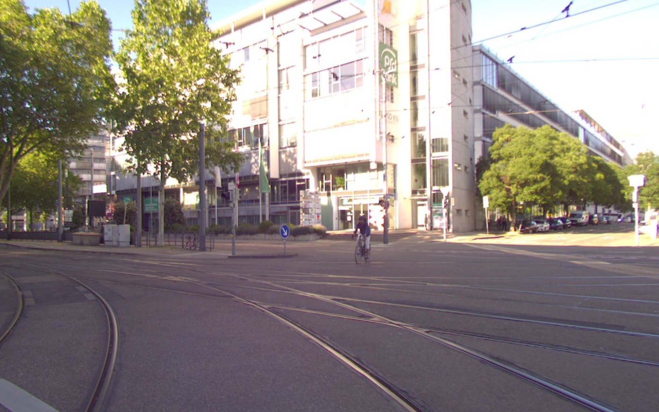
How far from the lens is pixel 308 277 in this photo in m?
15.3

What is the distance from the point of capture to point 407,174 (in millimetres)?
49392

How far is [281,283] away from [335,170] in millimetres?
34176

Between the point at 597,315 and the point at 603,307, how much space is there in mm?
1113

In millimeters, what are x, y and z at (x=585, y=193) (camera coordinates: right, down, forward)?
(29445, -1368, 57786)

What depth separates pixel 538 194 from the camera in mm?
46050

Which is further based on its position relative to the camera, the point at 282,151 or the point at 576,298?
the point at 282,151

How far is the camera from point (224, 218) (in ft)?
197

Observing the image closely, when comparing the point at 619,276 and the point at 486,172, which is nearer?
the point at 619,276

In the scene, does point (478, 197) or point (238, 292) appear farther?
point (478, 197)

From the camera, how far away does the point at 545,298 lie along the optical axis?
10.4 meters

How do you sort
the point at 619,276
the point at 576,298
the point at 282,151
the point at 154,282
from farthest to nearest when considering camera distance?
the point at 282,151
the point at 619,276
the point at 154,282
the point at 576,298

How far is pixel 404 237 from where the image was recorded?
156 feet

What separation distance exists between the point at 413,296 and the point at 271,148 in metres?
44.8

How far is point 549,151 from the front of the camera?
4831 cm

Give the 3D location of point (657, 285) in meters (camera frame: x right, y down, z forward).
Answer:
(8.38, 2.00, 12.96)

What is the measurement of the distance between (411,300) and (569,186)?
43105 mm

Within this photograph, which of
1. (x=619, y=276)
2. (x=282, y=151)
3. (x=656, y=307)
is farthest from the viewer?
(x=282, y=151)

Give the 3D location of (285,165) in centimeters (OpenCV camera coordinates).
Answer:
(-511, -454, 5401)

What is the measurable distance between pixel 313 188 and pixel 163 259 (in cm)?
2794

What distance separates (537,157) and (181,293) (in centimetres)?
4201

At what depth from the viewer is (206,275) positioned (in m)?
16.2

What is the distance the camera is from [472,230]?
2039 inches
